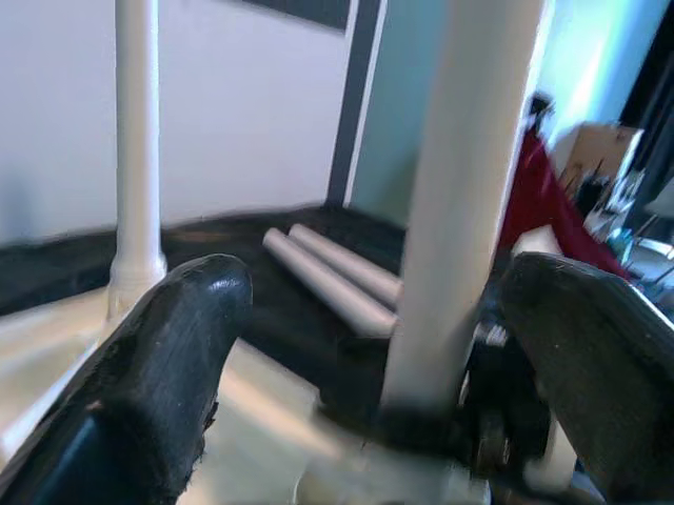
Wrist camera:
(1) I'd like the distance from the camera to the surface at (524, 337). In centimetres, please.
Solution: 8.9 centimetres
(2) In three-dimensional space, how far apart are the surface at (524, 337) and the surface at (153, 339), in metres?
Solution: 0.071 metres
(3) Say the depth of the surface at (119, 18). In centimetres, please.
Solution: 30.1 centimetres
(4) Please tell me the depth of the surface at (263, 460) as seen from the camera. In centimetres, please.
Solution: 29.0 centimetres
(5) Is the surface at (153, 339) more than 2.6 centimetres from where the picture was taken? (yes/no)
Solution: yes
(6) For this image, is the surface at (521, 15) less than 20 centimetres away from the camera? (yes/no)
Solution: yes
